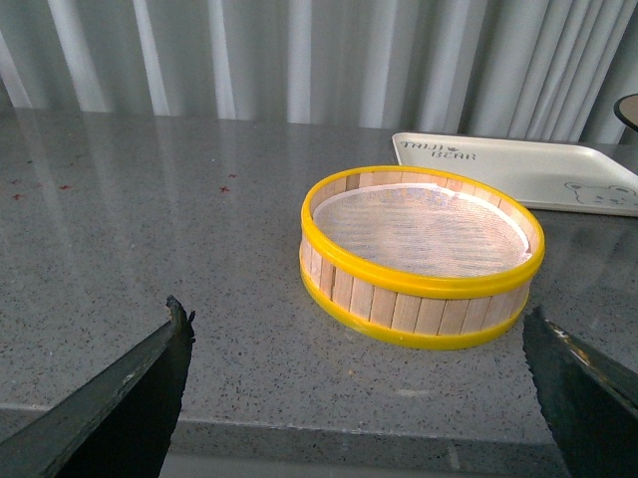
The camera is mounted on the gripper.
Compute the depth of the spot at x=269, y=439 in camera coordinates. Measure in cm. 26 centimeters
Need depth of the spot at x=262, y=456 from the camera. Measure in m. 0.26 meters
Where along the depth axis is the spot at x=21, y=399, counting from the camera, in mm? 260 millimeters
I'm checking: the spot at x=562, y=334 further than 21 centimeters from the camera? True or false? False
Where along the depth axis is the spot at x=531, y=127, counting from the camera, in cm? 78 centimeters
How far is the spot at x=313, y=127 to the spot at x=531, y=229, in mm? 531 millimeters
